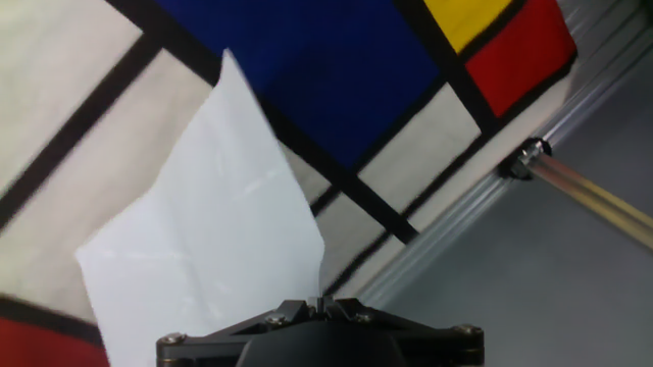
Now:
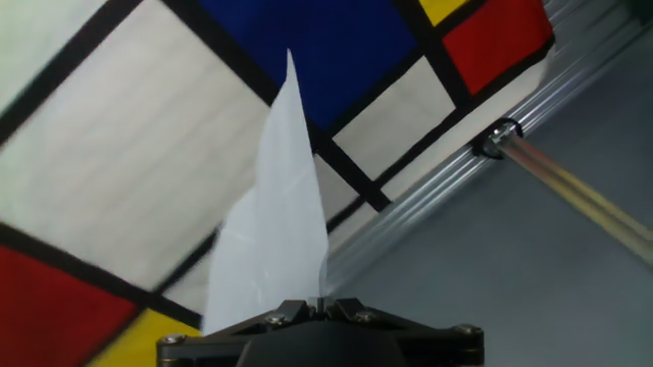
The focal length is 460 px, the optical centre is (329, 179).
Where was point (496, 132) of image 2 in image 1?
[524, 152]
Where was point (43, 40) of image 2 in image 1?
[52, 108]
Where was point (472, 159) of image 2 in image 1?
[499, 181]
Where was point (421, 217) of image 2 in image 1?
[450, 244]
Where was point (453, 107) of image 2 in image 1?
[478, 131]
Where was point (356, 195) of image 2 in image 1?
[382, 229]
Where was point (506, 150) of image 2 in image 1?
[535, 170]
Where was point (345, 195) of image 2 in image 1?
[371, 230]
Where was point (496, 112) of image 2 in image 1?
[523, 133]
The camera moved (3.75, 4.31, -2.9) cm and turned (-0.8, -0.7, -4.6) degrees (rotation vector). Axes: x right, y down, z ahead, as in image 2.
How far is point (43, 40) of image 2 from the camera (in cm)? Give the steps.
Same point in image 1: (52, 108)
Lens distortion: small
Corrected for the turn = (52, 108) rotated by (0.8, 0.7, 4.6) degrees = (66, 80)
Disparity in y = 80 - 40 = 40 px
Pixels from centre = 80 - 179 = -99 px
Depth = (focal length · move down - pixels from centre · move ahead) / disparity = (460 · 4.31 - (-99) · (-2.9)) / 40 = (1982.6 - 287.1) / 40 = 1695.5 / 40 = 42.4 cm
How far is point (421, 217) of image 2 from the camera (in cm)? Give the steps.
Same point in image 1: (450, 244)
Lens distortion: small
Corrected for the turn = (450, 244) rotated by (0.8, 0.7, 4.6) degrees = (450, 247)
Disparity in y = 247 - 217 = 30 px
Pixels from centre = 247 - 179 = 68 px
Depth = (focal length · move down - pixels from centre · move ahead) / disparity = (460 · 4.31 - 68 · (-2.9)) / 30 = (1982.6 - (-197.2)) / 30 = 2179.8 / 30 = 72.7 cm
